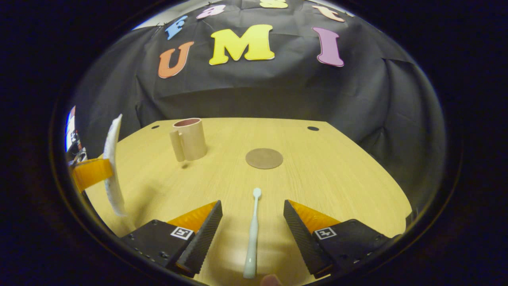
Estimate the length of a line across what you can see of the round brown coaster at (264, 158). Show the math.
Physical span ≈ 9.3 cm
Edges: (245, 158), (283, 158)
Apparent span = 283 - 245 = 38 px
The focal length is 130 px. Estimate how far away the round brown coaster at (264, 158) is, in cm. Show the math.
Distance = focal length × physical span / apparent span = 130 × 9.3 / 38 = 31.8 cm
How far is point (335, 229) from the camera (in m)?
0.06
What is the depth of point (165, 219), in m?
0.13
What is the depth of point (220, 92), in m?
0.61
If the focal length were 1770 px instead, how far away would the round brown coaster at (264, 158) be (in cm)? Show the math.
Distance = focal length × physical span / apparent span = 1770 × 9.3 / 38 = 433.2 cm
